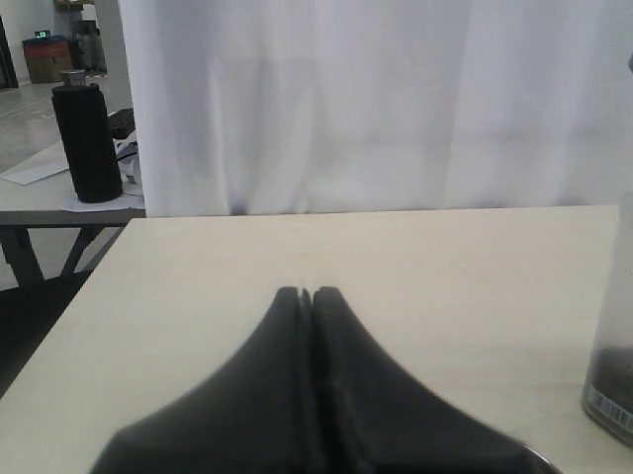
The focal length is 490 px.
When you look at this photo, can you tell me which of the two, pixel (425,208) or pixel (311,310), is positioned farther away from the camera that took it?
=> pixel (425,208)
Can you see whether pixel (420,228) or pixel (205,357) is farther from the camera?
=> pixel (420,228)
Give the 3D distance separating pixel (479,155) and pixel (443,42). I need it in millimetres.
=> 159
Estimate the distance between the camera and pixel (268,213). I need it in millimetres.
=> 689
I want to know how far pixel (479,155) is from the camera. I need it in millimetres.
=> 659
Distance from pixel (268,213) to pixel (205,357)? I need it in millimetres.
=> 296
